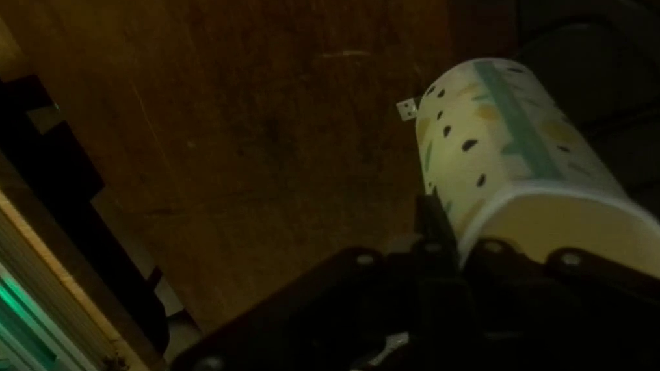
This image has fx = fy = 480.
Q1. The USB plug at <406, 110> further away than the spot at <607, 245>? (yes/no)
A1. Yes.

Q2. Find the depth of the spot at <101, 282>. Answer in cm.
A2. The estimated depth of the spot at <101, 282> from the camera is 61.3 cm.

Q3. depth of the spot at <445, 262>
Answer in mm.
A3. The spot at <445, 262> appears at a camera distance of 120 mm.

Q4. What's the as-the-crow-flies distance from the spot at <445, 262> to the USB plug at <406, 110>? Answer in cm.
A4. The segment joining the spot at <445, 262> and the USB plug at <406, 110> has a length of 19.8 cm.

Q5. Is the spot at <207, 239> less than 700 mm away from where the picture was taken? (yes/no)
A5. Yes.

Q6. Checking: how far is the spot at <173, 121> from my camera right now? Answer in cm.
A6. The camera is separated from the spot at <173, 121> by 34.9 cm.

